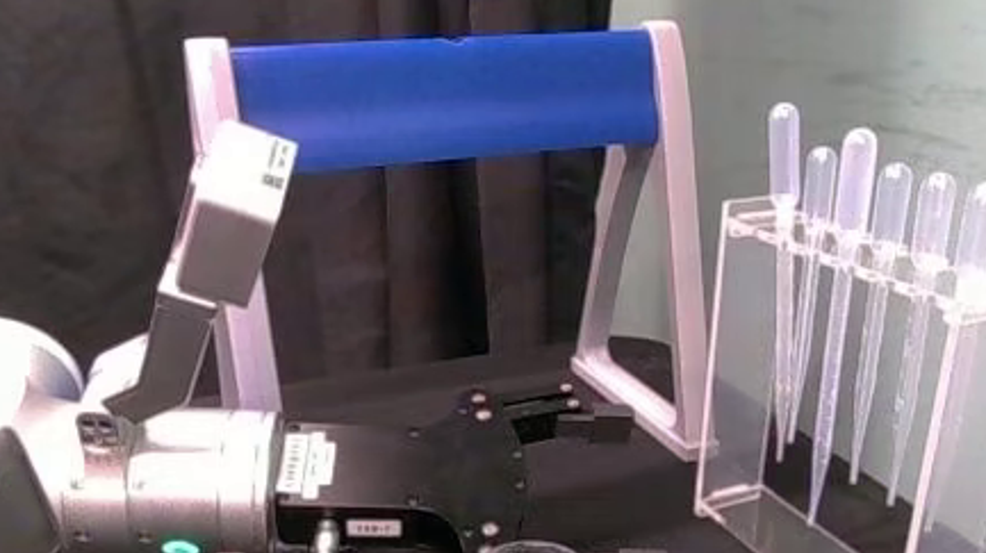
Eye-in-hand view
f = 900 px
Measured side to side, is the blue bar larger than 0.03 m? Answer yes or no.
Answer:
yes
